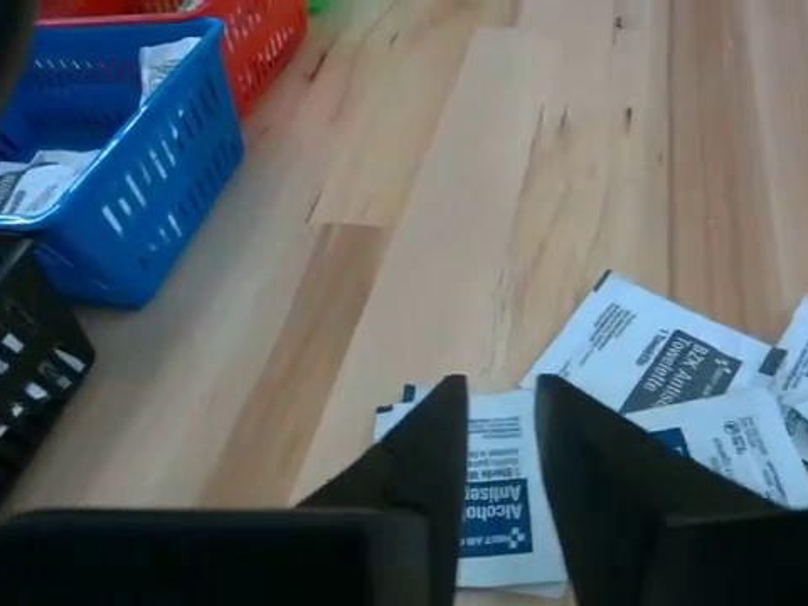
Operator: To get the tool pointing straight at the alcohol-pad packet at (492, 495), which way do I go and by how much? Round it.
Robot: 0 centimetres left and 4 centimetres down to line up with the alcohol-pad packet at (492, 495).
Operator: Tell me whether the jaws would still fall short of the alcohol-pad packet at (492, 495) once pushed 0.89 centimetres along their axis.
Robot: yes
